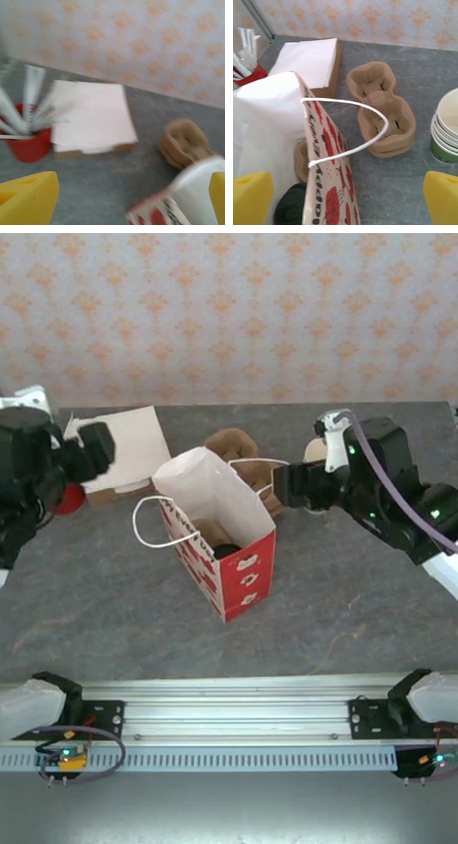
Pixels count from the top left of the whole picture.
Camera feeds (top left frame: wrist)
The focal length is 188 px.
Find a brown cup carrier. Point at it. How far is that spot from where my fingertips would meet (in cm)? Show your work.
Where the fingertips would meet: at (133, 180), depth ≈ 9.4 cm
Brown cup carrier: at (183, 141), depth ≈ 52.1 cm
Ahead = object depth - fingertip depth = 52.1 - 9.4 = 42.7 cm
Right of the fingertips ≈ 14.5 cm
Down from the fingertips ≈ 5.1 cm
Straight-line distance = √(ahead² + right² + down²) = √(42.7² + 14.5² + 5.1²) = 45.4 cm
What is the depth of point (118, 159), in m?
0.510
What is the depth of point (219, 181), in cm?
8.5
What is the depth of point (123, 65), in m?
0.623
